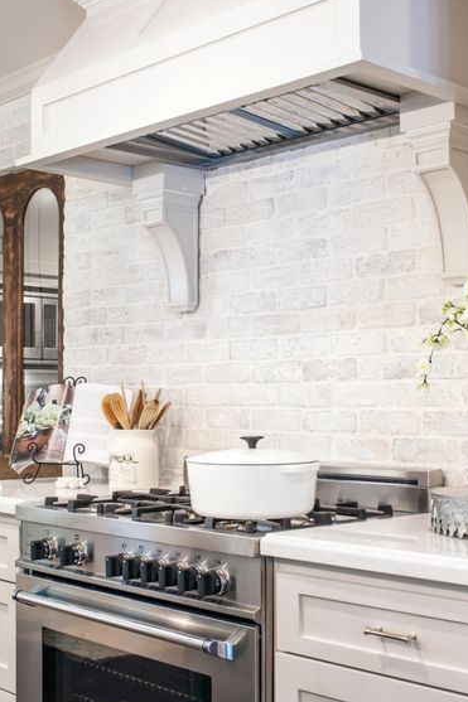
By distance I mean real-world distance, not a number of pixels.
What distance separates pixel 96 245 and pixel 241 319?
88cm

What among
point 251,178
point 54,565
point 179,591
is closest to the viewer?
point 179,591

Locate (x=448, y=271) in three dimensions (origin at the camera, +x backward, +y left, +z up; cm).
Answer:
(-247, -54, 20)

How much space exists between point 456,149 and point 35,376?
2492 millimetres

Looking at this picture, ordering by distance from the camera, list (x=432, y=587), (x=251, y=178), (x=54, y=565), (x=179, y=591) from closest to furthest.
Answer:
(x=432, y=587) → (x=179, y=591) → (x=54, y=565) → (x=251, y=178)

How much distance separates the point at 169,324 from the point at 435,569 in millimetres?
1875

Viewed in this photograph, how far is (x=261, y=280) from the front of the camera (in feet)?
10.1

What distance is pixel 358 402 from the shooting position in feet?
9.04

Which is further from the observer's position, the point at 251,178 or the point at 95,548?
the point at 251,178

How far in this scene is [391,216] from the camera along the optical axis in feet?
8.80

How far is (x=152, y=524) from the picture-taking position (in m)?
2.33

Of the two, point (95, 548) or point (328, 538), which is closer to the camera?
point (328, 538)

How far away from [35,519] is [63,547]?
0.61 feet

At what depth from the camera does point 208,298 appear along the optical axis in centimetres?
327

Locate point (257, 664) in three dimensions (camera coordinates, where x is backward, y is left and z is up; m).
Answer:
(-2.04, -0.05, -0.66)

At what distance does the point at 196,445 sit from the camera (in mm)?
3285

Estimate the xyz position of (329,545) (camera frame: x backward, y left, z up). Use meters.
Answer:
(-1.90, -0.19, -0.38)

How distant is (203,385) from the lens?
328 cm

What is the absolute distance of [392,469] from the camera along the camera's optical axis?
2534 mm

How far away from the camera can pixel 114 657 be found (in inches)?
95.6

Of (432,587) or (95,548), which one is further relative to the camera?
(95,548)

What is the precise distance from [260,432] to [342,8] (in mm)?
1382

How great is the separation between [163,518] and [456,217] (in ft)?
3.38
